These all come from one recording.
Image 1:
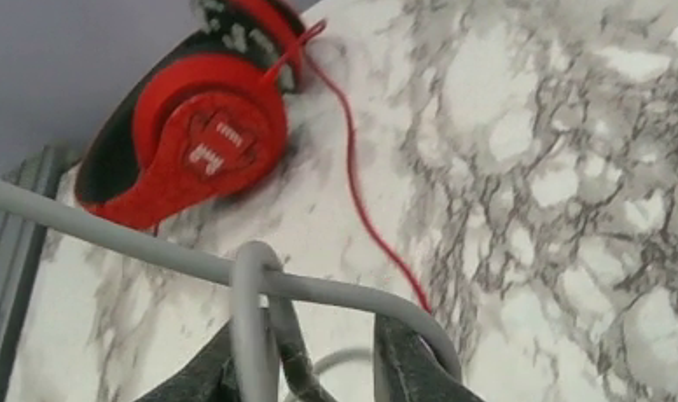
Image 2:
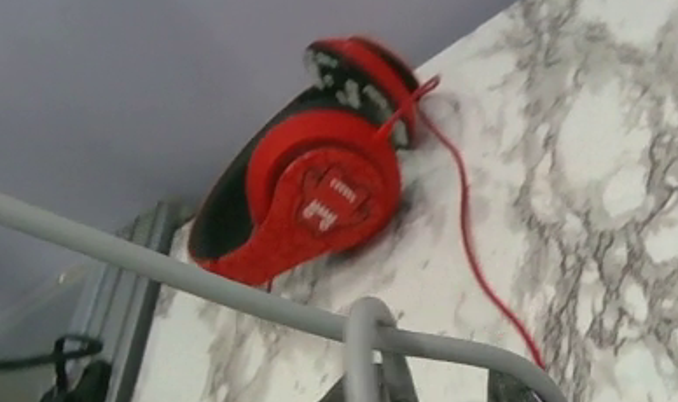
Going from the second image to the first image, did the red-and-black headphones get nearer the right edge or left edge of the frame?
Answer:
left edge
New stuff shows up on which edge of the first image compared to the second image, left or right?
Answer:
right
